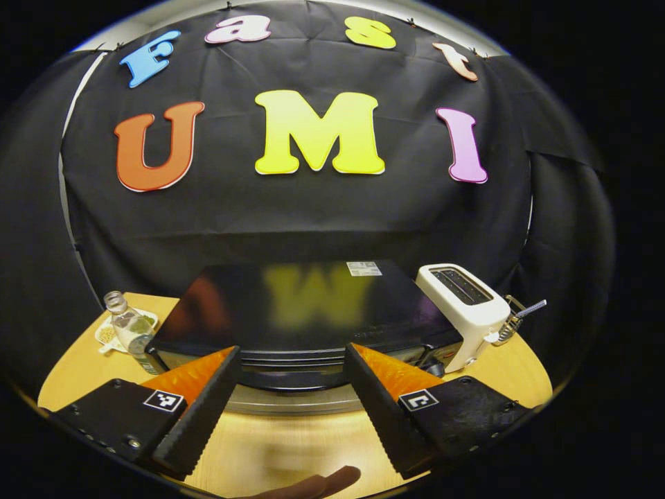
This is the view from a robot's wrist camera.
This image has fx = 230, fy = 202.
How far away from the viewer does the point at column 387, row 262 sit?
14.8in

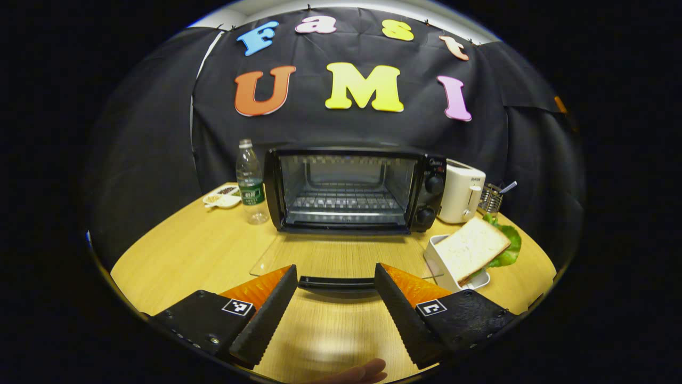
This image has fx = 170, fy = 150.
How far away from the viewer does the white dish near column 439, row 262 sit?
8.4in

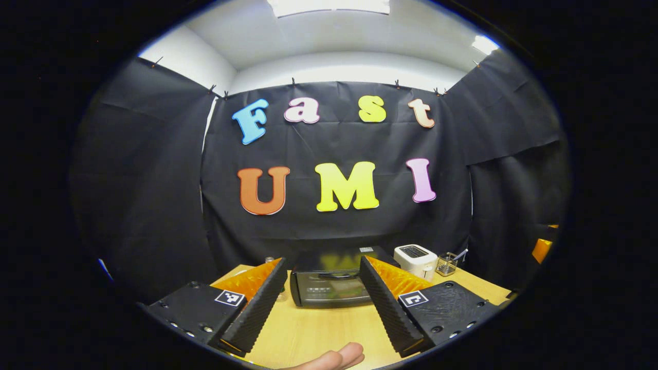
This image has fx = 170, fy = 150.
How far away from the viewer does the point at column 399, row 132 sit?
37.6in

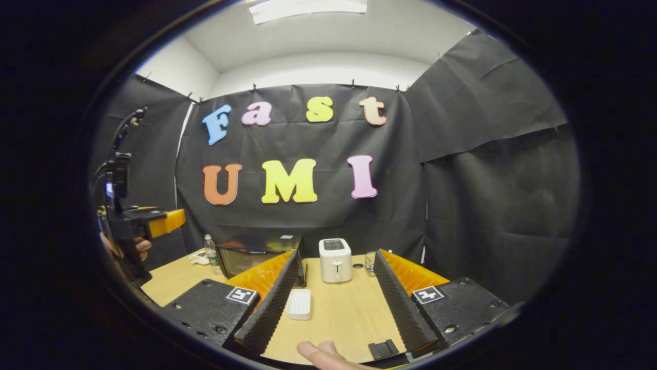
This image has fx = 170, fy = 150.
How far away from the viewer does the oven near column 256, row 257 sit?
20.9in

